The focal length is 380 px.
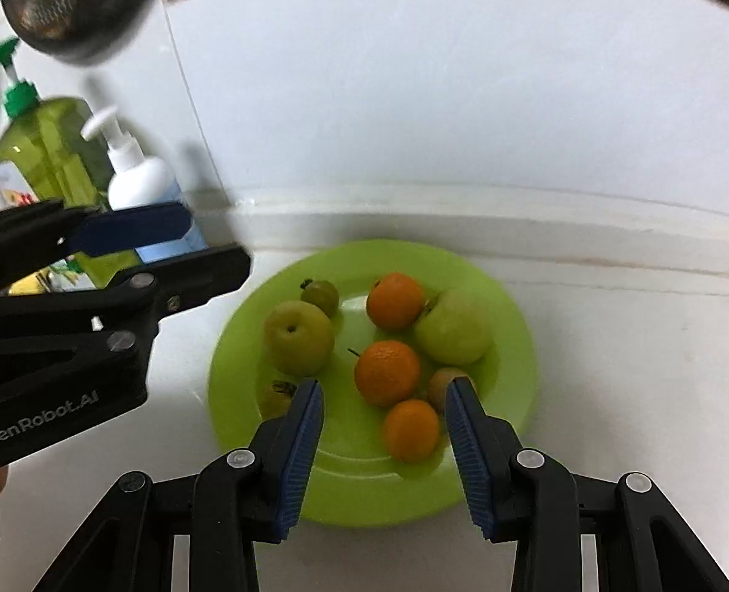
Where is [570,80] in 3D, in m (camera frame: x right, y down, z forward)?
(0.140, -0.148, 0.199)

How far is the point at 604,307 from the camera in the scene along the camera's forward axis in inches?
10.31

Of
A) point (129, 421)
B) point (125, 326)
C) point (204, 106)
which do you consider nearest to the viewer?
point (125, 326)

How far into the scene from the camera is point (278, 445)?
0.081 m

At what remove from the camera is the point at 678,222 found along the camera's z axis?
9.60 inches

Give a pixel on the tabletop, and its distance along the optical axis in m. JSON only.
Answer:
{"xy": [655, 385], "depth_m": 0.208}

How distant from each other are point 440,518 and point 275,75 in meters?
0.318

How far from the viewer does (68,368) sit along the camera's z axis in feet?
0.199

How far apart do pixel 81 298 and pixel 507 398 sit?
0.216m

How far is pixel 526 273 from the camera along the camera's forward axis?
298 millimetres

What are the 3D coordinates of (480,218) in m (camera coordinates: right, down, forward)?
(0.093, -0.062, 0.290)

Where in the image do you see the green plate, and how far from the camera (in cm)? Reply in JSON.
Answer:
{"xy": [520, 355], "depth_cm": 22.6}

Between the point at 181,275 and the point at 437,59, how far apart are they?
212mm

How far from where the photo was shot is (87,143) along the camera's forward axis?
235 millimetres

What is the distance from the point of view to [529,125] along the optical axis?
0.235m

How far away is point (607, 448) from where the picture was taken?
190mm

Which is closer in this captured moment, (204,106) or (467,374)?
(467,374)

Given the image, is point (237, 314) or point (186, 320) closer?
point (237, 314)

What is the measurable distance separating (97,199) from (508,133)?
0.336 meters
